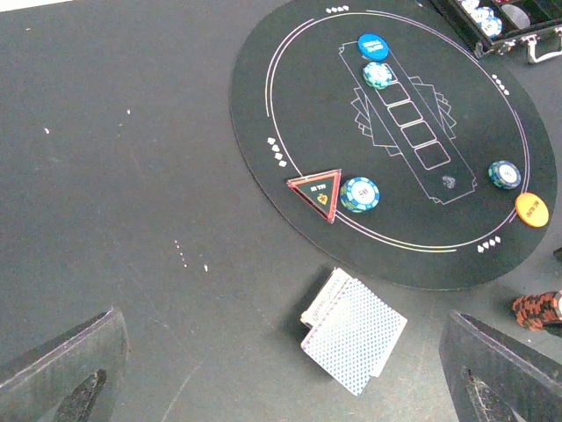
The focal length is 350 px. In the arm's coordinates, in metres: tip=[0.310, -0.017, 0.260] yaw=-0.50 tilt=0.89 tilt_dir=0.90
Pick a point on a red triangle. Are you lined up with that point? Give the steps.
Red triangle: pixel (319, 188)
Going straight down, the gripper lands at: (230, 357)
Gap right in the image ≈ 0.089 m
Gap up in the image ≈ 0.184 m
Image right, in the arm's axes = (cos(yaw), sin(yaw)) = (cos(-0.50), sin(-0.50)) = (0.878, -0.479)
Image up, in the arm's axes = (-sin(yaw), cos(yaw)) = (0.479, 0.878)
Move = gap right · image right + gap up · image up = 0.089 · (0.878, -0.479) + 0.184 · (0.479, 0.878) = (0.166, 0.119) m
Target = tip + move = (0.310, -0.017) + (0.166, 0.119) = (0.476, 0.102) m
Distance to move = √(0.166² + 0.119²) = 0.204 m
Lined up (within 0.02 m)? 0.204 ≥ 0.02, so no
